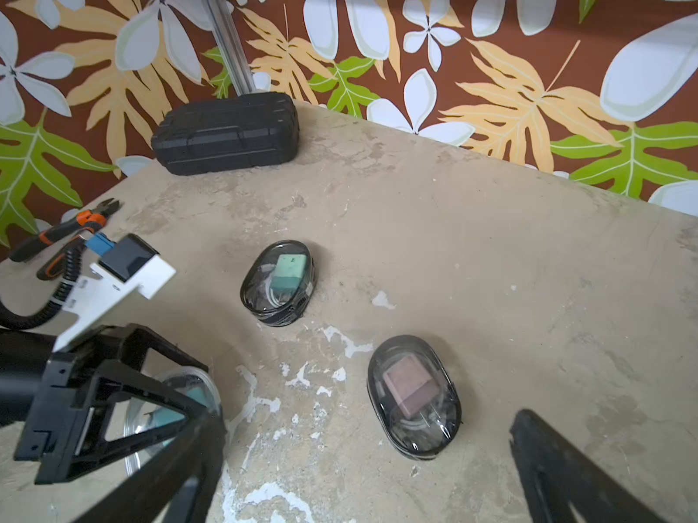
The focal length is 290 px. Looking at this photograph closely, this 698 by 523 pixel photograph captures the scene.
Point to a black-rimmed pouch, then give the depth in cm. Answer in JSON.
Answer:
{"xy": [278, 283], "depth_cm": 37.5}

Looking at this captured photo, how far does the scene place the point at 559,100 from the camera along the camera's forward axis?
0.401 metres

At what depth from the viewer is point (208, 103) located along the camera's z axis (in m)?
0.581

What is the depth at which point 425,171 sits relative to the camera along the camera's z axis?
497 millimetres

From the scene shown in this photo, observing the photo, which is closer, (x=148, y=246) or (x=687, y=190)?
(x=148, y=246)

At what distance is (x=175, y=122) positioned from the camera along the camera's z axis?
21.83 inches

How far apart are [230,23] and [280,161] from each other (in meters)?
0.367

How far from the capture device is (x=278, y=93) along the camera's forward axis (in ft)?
1.873

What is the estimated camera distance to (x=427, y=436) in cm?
25.5

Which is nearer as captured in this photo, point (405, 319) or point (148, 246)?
point (148, 246)

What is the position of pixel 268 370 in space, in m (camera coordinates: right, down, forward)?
(-0.090, 0.116, 0.343)

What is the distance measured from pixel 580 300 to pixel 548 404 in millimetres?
130

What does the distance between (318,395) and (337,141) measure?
43.8 cm

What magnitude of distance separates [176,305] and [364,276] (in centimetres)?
25.7

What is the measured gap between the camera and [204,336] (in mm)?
379

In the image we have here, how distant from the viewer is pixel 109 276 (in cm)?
24.0

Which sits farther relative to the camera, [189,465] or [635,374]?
[635,374]

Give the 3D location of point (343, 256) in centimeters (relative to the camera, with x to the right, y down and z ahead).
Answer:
(-0.6, -0.6, 41.8)
